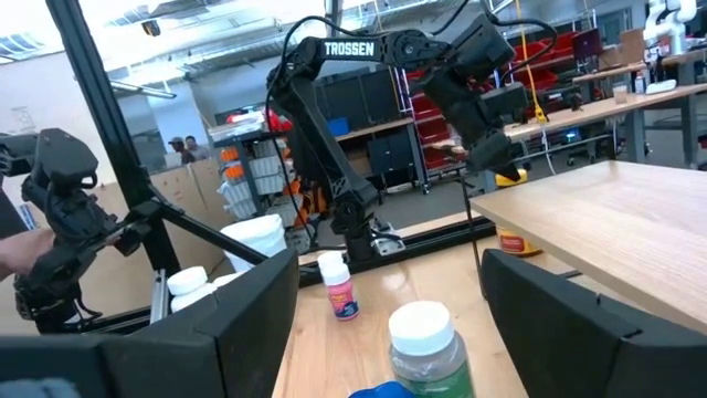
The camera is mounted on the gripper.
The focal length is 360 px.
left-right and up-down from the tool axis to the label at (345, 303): Left: 1.0 inches, down: 10.6 inches
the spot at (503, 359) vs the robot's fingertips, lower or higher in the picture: Lower
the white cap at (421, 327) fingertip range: 7.3 inches
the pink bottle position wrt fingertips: Left: 1.7 inches, down: 8.8 inches, forward: 14.7 inches
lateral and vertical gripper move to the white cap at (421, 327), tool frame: Right: 1.6 inches, down: 5.2 inches
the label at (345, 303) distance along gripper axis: 13.5 inches
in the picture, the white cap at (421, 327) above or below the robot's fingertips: Below
